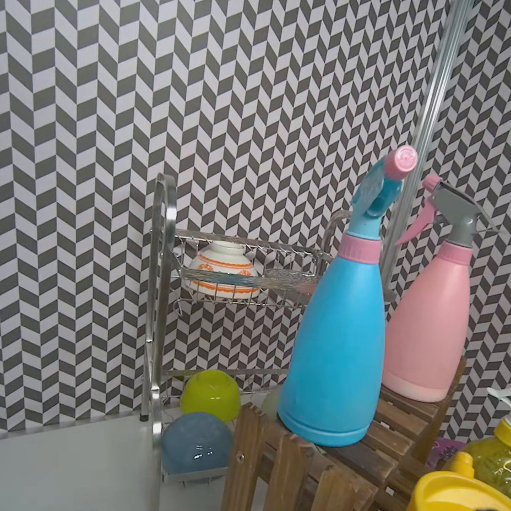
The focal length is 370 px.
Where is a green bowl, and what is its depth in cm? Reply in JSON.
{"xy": [211, 390], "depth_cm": 64.7}
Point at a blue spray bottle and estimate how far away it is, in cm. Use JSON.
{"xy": [328, 397], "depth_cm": 27.4}
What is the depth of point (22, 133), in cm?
48.6
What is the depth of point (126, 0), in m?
0.490
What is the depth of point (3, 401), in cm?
59.4
